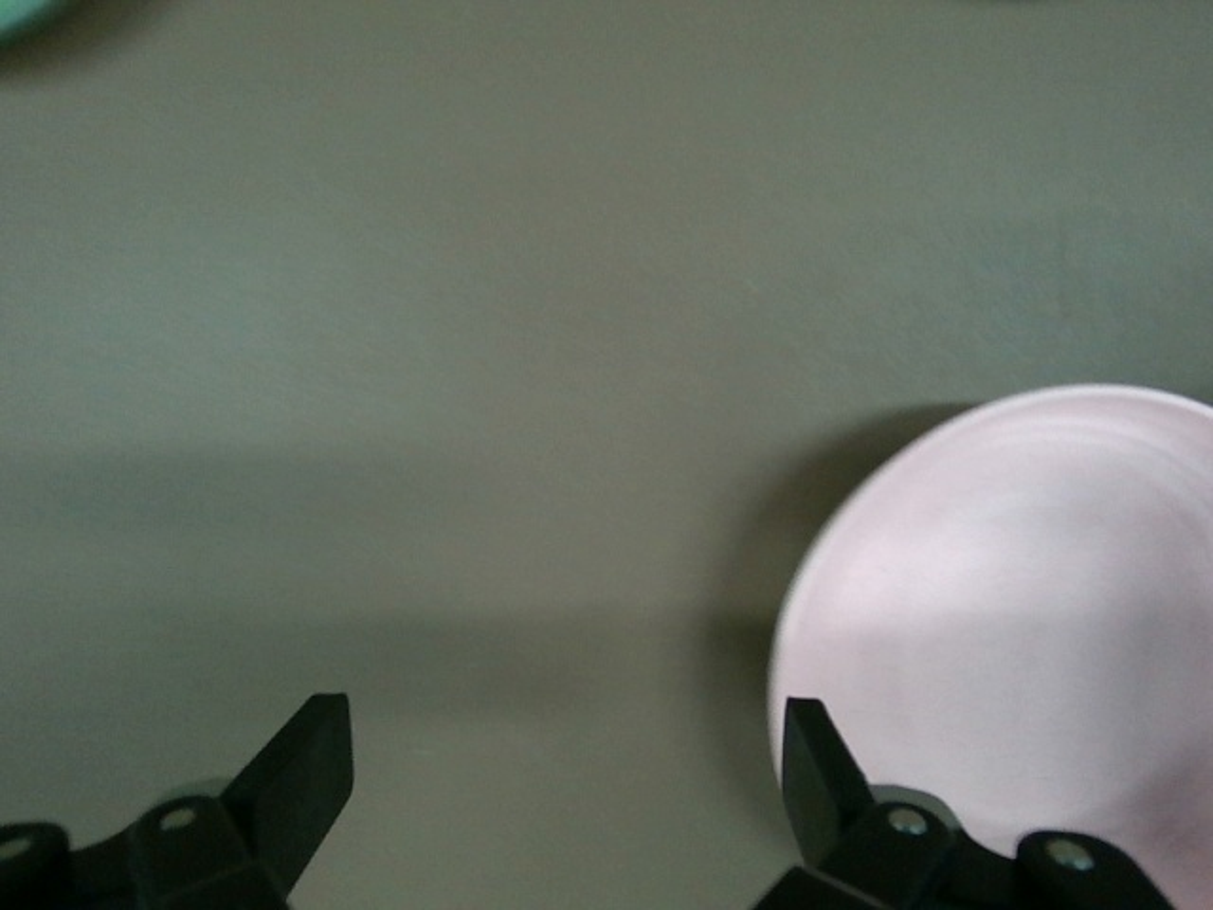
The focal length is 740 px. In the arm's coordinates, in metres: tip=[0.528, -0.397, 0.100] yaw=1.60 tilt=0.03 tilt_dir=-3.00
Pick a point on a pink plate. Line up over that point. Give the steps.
Pink plate: at (995, 620)
Where the gripper would land: (586, 610)
Gap right in the picture ≈ 0.148 m
Gap up in the picture ≈ -0.003 m
Picture right, in the arm's axes = (cos(yaw), sin(yaw)) = (cos(1.60), sin(1.60)) = (-0.029, 1.000)
Picture up, in the arm's axes = (-sin(yaw), cos(yaw)) = (-1.000, -0.029)
Move = gap right × picture right + gap up × picture up = 0.148 × (-0.029, 1.000) + (-0.003) × (-1.000, -0.029) = (-0.001, 0.148) m
Target = tip + move = (0.528, -0.397) + (-0.001, 0.148) = (0.527, -0.249) m
Length of the move = √((-0.001)² + 0.148²) = 0.148 m
Already lined up (within 0.02 m)? 0.148 ≥ 0.02, so no
